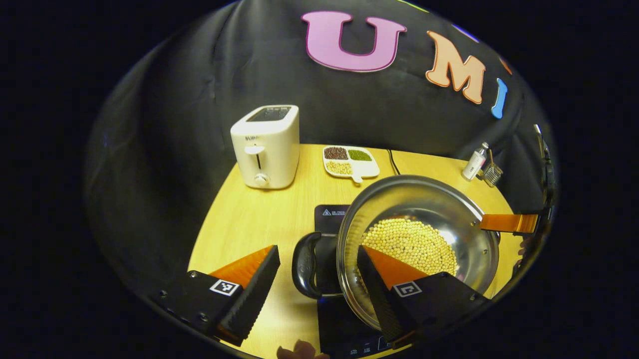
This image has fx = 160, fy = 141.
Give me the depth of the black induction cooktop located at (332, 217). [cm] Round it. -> 25 cm or so.
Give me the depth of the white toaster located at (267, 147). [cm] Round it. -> 26 cm or so.
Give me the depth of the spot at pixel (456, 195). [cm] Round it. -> 18 cm or so.
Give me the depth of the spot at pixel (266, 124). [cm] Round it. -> 26 cm or so.
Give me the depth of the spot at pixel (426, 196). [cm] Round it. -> 20 cm or so.
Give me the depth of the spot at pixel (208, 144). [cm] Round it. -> 41 cm or so.
